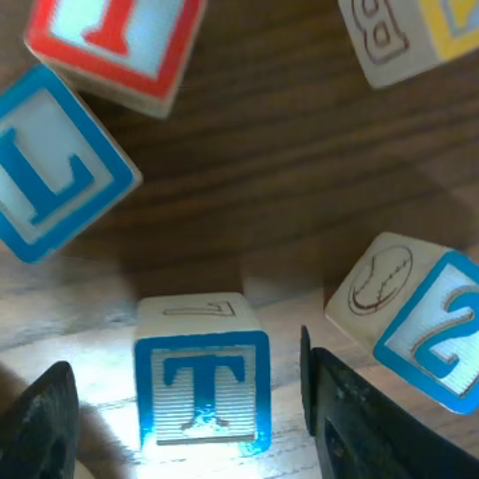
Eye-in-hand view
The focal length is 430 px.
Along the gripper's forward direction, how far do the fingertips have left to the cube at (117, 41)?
2.3 cm
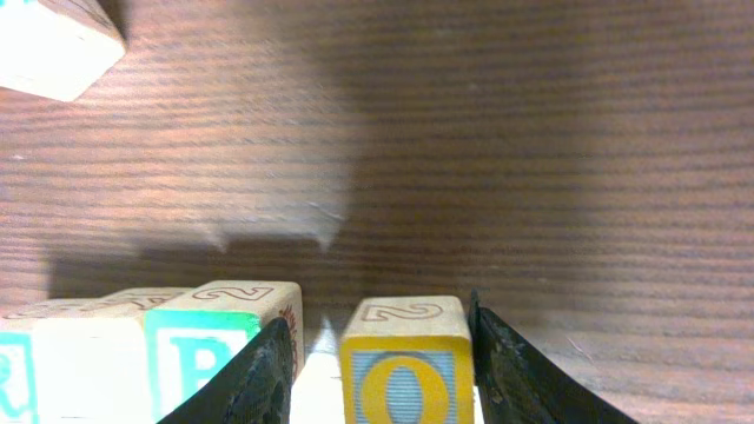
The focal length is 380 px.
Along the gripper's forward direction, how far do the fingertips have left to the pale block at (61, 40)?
4.2 cm
